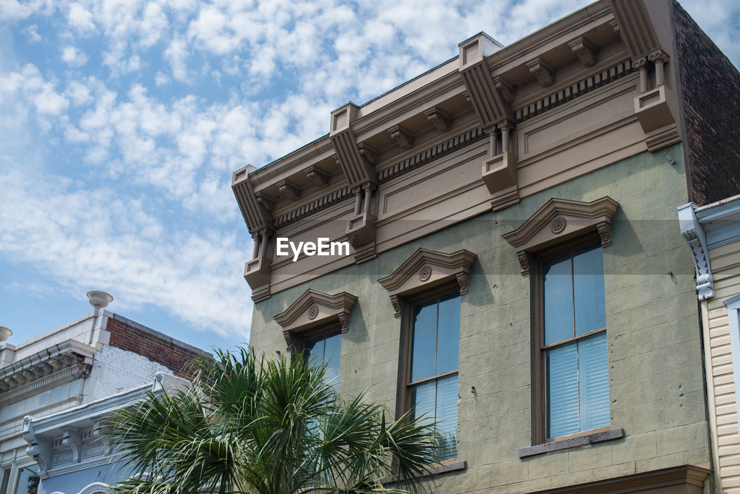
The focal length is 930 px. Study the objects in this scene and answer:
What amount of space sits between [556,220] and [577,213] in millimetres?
374

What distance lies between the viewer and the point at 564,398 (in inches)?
499

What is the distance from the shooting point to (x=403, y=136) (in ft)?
53.6

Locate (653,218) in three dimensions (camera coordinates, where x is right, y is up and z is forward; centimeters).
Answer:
(384, 39, 1263)

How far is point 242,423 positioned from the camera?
479 inches

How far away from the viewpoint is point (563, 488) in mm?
11516

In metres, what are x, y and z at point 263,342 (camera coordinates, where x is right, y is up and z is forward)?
(-1.99, -1.78, 17.41)

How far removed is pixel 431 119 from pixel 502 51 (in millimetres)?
1743

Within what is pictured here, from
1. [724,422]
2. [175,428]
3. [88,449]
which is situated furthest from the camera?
[88,449]

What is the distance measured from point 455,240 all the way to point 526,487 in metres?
4.51

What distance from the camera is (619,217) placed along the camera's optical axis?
13047mm

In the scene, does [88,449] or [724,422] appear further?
[88,449]

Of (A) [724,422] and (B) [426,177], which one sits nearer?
(A) [724,422]

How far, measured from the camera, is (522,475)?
12219 millimetres

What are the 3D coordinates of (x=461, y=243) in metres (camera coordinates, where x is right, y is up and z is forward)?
(1.47, 0.05, 15.03)

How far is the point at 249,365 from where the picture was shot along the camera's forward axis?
12.8 meters

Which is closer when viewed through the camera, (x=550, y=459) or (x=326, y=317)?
(x=550, y=459)

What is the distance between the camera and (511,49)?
14.9 m

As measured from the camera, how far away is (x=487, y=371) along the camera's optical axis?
533 inches

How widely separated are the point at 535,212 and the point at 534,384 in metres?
2.71

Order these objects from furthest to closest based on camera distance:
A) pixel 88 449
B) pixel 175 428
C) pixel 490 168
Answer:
pixel 88 449, pixel 490 168, pixel 175 428

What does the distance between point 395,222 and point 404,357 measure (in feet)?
8.34

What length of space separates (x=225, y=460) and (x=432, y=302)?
4.80m
